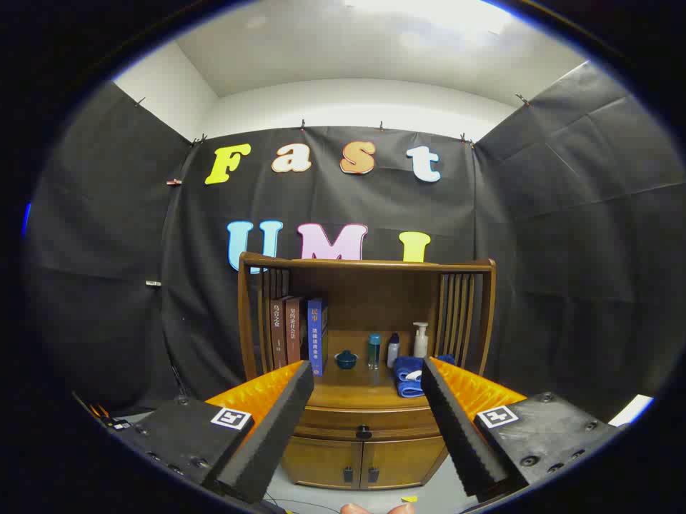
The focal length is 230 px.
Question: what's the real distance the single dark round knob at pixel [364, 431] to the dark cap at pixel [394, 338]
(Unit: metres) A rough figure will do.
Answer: 0.35 metres

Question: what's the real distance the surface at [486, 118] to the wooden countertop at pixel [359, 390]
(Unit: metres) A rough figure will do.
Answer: 2.26 metres

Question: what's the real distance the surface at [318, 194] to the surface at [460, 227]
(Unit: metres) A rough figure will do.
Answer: 0.79 metres

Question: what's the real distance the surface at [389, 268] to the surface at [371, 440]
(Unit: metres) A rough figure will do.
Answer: 0.48 metres

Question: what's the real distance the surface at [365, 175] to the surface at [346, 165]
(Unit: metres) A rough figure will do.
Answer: 0.13 metres

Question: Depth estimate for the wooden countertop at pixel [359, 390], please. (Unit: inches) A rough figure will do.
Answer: 21 inches

